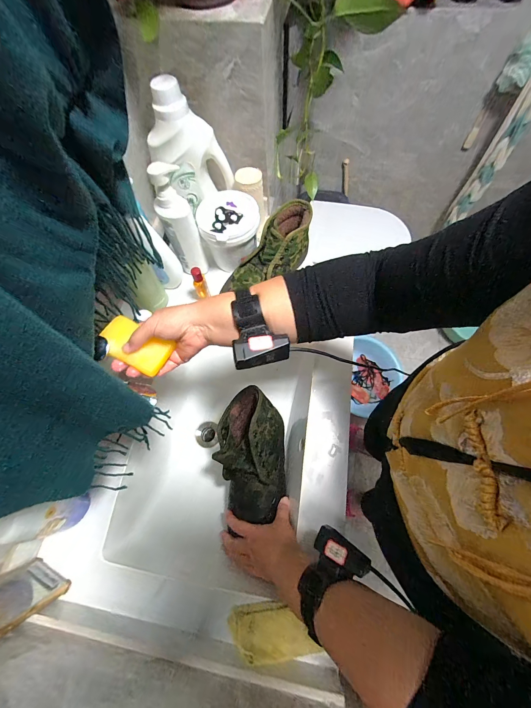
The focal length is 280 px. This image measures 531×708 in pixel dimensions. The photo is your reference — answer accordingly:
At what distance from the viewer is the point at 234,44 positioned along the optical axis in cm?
45.4

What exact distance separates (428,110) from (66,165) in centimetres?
139.0

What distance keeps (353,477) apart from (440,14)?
164.4cm

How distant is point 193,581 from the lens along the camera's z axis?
44.2 cm

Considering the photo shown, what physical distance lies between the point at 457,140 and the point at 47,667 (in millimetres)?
1885

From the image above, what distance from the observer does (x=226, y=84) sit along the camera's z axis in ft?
1.657

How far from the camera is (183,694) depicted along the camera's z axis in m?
0.317

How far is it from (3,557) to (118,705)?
0.274 m

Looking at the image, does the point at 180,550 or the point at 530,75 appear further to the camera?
the point at 530,75

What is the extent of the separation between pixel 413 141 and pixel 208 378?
1.362 metres

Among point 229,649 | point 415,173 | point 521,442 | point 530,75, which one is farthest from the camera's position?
point 415,173

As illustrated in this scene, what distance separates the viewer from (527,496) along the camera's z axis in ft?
0.606

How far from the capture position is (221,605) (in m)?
0.417

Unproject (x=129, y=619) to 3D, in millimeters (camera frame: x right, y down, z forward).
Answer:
(-202, 393, 416)

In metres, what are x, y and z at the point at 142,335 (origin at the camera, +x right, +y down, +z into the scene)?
(-0.163, -0.024, 0.370)

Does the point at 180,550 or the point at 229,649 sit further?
the point at 180,550

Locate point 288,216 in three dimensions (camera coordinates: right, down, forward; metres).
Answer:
(0.049, -0.286, 0.586)

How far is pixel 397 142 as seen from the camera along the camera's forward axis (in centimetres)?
123.5

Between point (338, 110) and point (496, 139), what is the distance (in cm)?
62.7

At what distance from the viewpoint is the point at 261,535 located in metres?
0.451

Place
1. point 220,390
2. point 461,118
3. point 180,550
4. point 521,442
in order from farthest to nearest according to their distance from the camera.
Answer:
point 461,118
point 220,390
point 180,550
point 521,442

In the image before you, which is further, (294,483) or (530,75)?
(530,75)

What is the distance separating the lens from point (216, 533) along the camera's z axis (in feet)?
1.709
